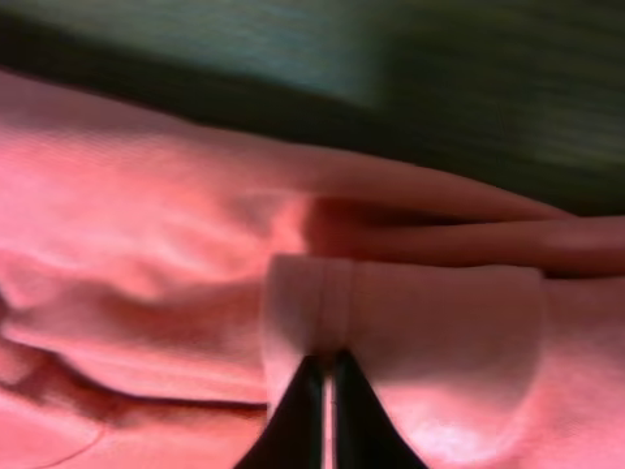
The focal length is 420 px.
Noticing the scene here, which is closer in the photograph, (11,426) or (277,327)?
(277,327)

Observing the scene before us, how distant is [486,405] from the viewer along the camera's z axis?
0.09 m

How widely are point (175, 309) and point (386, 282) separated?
0.06 metres

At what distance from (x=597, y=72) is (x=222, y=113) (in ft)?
0.32

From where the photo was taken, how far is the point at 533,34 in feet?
0.33

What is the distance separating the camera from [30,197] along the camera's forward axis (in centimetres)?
10.1

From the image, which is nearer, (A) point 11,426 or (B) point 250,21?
(B) point 250,21

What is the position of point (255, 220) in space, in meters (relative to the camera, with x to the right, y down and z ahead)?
(-0.014, -0.003, 0.107)

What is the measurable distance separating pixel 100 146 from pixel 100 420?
8.1 centimetres

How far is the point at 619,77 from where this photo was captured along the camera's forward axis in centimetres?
10.2

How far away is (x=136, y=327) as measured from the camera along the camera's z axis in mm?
115

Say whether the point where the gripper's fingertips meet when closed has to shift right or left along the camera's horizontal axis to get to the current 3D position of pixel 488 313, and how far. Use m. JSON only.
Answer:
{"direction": "right", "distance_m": 0.036}

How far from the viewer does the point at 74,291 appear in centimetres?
11.6

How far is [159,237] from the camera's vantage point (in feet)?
0.36

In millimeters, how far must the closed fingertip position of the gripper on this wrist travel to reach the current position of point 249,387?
33

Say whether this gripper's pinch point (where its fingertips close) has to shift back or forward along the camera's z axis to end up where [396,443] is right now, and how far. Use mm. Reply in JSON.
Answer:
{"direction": "back", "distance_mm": 37}

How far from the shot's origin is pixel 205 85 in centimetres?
11.5

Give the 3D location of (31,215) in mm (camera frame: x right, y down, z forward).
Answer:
(-68, -5, 104)

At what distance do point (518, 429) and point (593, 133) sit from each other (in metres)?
0.08

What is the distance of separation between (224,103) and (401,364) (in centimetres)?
8.1

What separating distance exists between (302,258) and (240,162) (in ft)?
0.09

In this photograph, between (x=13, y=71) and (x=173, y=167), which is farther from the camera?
(x=13, y=71)

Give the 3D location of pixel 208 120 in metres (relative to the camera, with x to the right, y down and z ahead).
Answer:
(-0.029, -0.032, 0.118)

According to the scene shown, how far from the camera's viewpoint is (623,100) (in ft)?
0.34

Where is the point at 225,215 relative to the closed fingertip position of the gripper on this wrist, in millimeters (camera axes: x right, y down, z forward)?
(-24, -39, 10)
